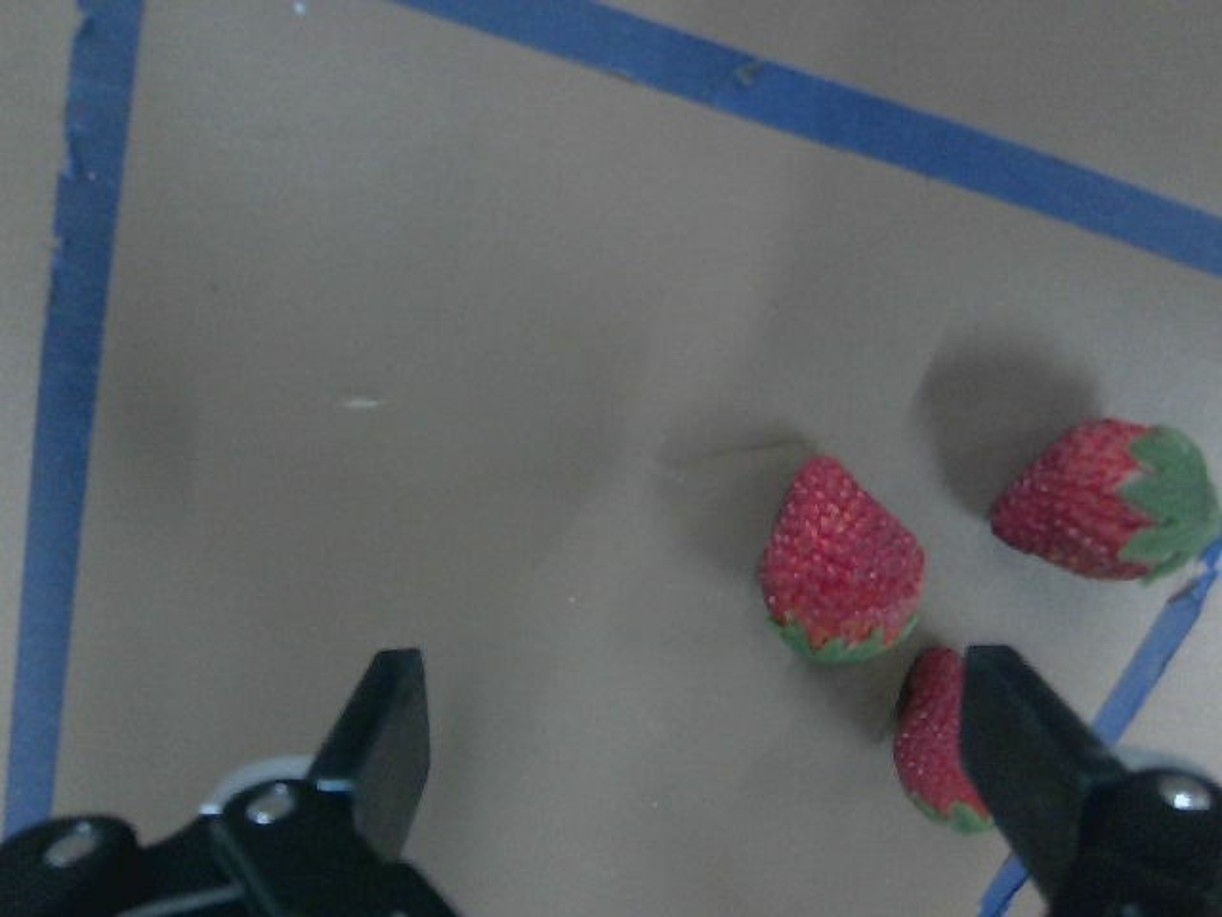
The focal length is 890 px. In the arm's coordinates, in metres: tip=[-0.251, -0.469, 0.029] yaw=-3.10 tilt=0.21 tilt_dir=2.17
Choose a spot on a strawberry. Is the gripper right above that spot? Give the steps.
Strawberry: pixel (1117, 501)
Going straight down, the gripper lands at: (665, 581)
Error right in the image ≈ 0.079 m
Error up in the image ≈ 0.026 m
Image right, in the arm's axes = (cos(yaw), sin(yaw)) = (cos(-3.10), sin(-3.10)) = (-0.999, -0.042)
Image up, in the arm's axes = (-sin(yaw), cos(yaw)) = (0.042, -0.999)
Move = error right × image right + error up × image up = 0.079 × (-0.999, -0.042) + 0.026 × (0.042, -0.999) = (-0.078, -0.029) m
New position = tip + move = (-0.251, -0.469) + (-0.078, -0.029) = (-0.329, -0.498) m
Length of the move = √((-0.078)² + (-0.029)²) = 0.083 m
Lined up (within 0.02 m)? 0.083 ≥ 0.02, so no
